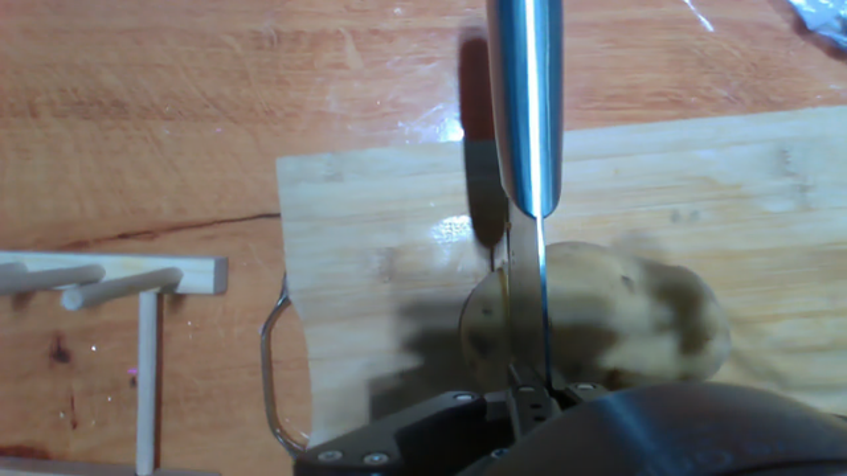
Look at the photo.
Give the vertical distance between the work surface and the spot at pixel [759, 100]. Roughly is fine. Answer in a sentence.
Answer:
Its height is 0.00 m.
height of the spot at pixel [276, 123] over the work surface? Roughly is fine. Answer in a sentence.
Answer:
Its height is 0.00 m.
